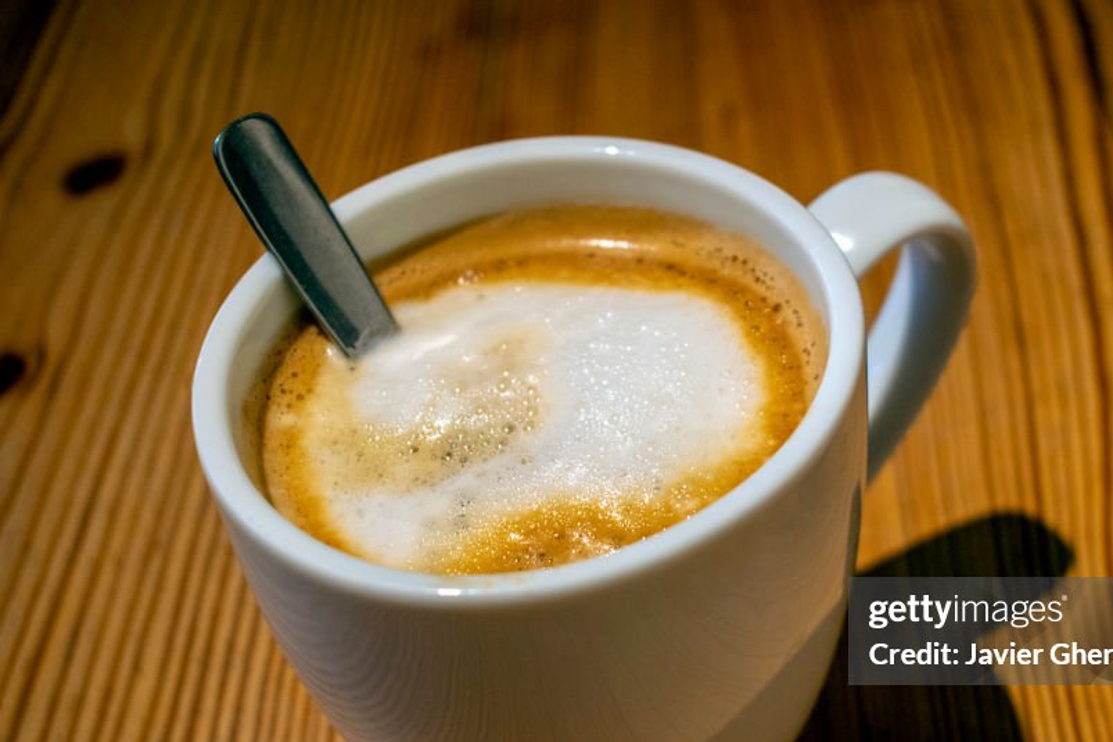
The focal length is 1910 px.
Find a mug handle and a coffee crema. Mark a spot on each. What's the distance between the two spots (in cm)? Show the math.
Mug handle: pixel (909, 293), depth ≈ 27.6 cm
Coffee crema: pixel (542, 394), depth ≈ 25.2 cm
Difference across the image ≈ 5.3 cm
Depth difference = 27.6 - 25.2 = 2.4 cm
Distance = √(difference across the image² + depth difference²) = √(5.3² + 2.4²) = 5.8 cm
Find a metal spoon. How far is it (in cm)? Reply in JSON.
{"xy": [302, 232], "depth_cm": 24.9}
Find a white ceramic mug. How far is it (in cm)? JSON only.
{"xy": [642, 622], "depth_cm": 21.5}
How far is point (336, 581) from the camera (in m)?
0.213
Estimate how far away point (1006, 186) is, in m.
0.362
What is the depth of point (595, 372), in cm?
25.5
